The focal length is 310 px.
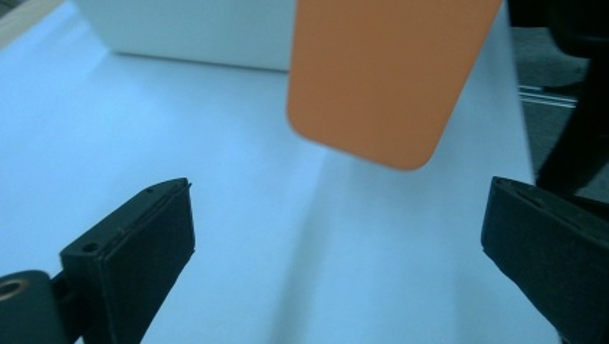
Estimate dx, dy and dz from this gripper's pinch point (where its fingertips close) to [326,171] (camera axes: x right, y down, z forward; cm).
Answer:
(0.6, -0.8, 10.9)

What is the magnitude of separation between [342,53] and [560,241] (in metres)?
0.101

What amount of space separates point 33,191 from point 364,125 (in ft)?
0.785

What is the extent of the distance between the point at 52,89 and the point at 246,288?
266 mm

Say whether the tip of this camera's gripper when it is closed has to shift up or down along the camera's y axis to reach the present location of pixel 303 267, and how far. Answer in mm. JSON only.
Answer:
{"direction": "down", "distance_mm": 49}

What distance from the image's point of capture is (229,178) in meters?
0.223

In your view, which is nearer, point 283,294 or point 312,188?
point 283,294

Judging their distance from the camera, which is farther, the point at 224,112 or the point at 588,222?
the point at 224,112

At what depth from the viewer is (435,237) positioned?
19.3cm

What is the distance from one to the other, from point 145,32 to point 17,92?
133mm

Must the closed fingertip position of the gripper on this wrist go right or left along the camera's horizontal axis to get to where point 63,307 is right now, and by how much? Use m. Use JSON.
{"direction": "left", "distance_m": 0.052}

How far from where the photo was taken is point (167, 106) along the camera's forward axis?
266 mm

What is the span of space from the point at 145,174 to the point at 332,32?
17.2 cm

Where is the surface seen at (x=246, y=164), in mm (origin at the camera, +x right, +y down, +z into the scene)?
(-43, -6, 229)

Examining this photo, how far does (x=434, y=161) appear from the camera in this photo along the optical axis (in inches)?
8.79

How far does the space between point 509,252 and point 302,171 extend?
153mm

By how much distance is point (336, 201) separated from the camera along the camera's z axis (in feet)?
0.687

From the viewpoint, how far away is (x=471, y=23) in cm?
11.3

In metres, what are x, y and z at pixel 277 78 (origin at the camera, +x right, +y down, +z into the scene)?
(-0.024, -0.085, 0.280)

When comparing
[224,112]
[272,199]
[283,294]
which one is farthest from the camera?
[224,112]

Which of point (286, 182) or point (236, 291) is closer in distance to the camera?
point (236, 291)

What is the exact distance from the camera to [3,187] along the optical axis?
0.226 metres

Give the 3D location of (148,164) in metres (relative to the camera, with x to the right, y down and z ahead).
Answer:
(-0.117, -0.006, 0.233)

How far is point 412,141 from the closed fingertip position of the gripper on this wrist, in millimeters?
53

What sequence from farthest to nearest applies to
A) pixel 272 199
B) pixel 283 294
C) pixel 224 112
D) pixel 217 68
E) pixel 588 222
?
pixel 217 68 > pixel 224 112 > pixel 272 199 > pixel 283 294 > pixel 588 222

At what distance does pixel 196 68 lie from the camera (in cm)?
29.2

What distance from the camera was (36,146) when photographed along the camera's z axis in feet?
0.808
